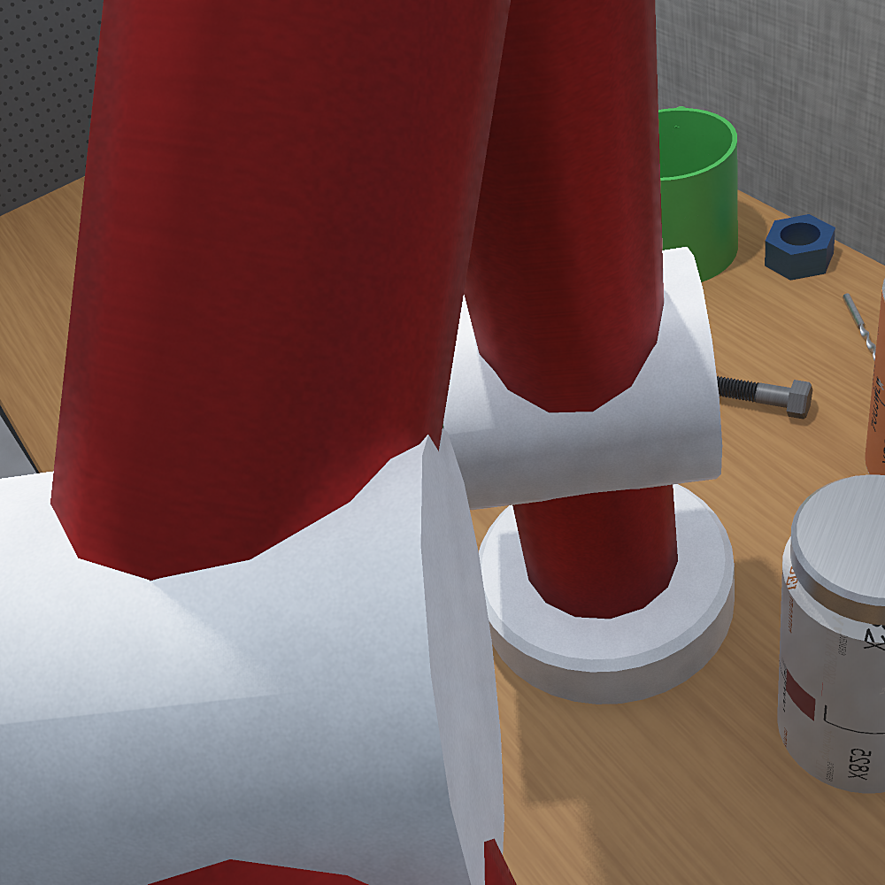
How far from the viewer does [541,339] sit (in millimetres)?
394

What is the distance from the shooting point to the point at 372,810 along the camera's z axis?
0.609 feet

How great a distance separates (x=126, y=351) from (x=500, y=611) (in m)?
0.374

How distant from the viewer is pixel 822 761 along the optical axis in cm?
47.7

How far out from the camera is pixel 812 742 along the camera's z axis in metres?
0.473

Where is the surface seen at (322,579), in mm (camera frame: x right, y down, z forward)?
(-20, 23, 190)

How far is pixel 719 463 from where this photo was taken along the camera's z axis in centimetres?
44.7

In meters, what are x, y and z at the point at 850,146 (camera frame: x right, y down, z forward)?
(0.403, -0.292, 1.132)

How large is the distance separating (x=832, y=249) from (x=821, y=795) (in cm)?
37.7

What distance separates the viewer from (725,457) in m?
0.635

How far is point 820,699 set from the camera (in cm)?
44.7

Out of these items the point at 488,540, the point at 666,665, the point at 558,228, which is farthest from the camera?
the point at 488,540

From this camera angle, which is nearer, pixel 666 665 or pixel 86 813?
pixel 86 813

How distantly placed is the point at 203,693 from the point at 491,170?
194 mm

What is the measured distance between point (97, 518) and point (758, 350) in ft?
1.821

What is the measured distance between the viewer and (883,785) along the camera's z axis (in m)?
0.475
